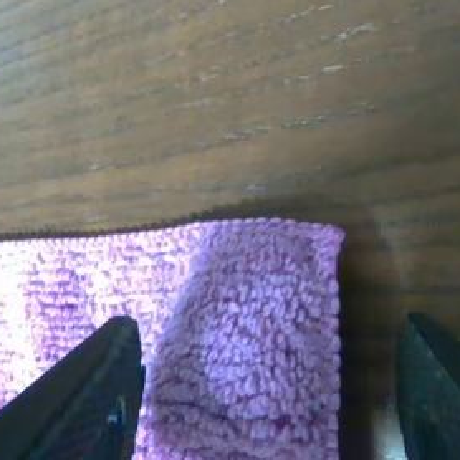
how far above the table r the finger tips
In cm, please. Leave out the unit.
1.5
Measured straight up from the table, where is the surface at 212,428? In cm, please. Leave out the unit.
1.8
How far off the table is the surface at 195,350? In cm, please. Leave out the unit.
1.5
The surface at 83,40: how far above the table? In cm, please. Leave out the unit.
0.0
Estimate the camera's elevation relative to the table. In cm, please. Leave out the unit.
10.1
